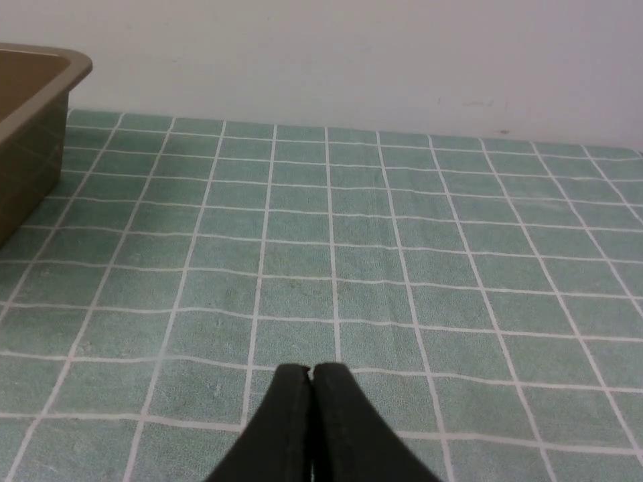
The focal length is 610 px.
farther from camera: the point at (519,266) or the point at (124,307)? the point at (519,266)
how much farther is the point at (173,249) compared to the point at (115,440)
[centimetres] 12.8 cm
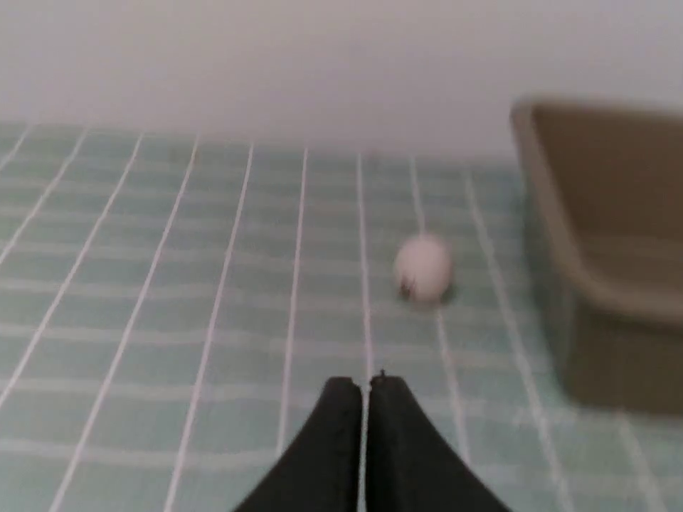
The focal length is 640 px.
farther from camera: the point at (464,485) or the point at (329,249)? the point at (329,249)
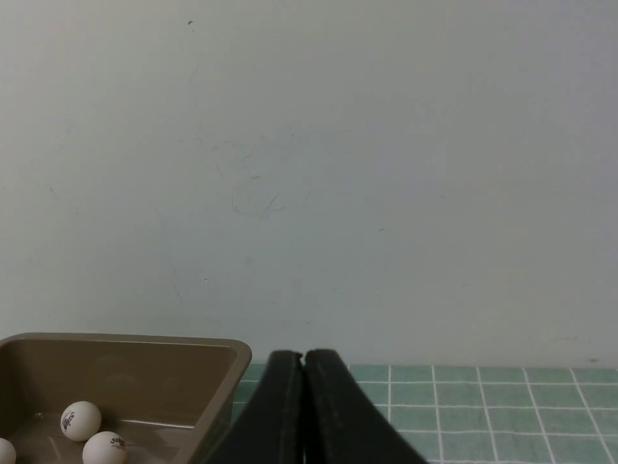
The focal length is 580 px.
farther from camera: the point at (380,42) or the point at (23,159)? the point at (23,159)
